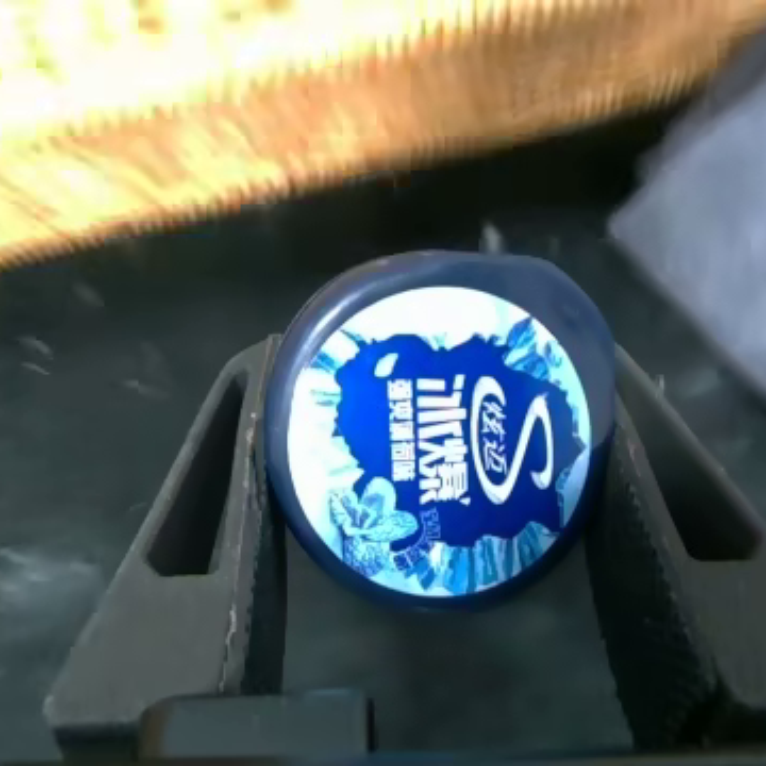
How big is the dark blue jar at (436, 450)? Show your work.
Real size ≈ 4.6 cm
Endpoints: (427, 605), (449, 254)
Apparent size = √((449 - 427)² + (605 - 254)²) = 352 px
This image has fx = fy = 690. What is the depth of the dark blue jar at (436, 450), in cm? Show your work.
Depth = focal length × real size / apparent size = 690 × 4.6 / 352 = 9.0 cm
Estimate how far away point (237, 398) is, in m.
0.106
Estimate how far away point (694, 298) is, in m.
0.156
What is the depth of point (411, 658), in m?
0.168
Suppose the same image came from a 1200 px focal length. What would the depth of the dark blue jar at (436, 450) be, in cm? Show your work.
Depth = focal length × real size / apparent size = 1200 × 4.6 / 352 = 15.7 cm
